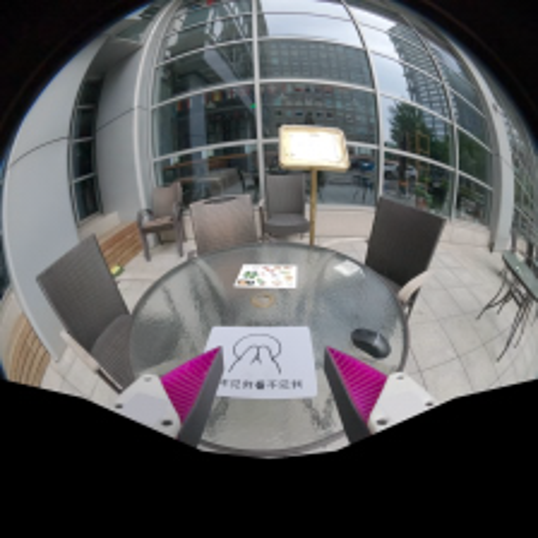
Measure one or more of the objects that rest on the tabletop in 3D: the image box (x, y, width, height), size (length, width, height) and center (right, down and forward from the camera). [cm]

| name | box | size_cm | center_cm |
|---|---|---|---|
| black computer mouse | [351, 329, 40, 29] | [10.6, 4.4, 3.7] | [24.6, 18.0, 44.0] |

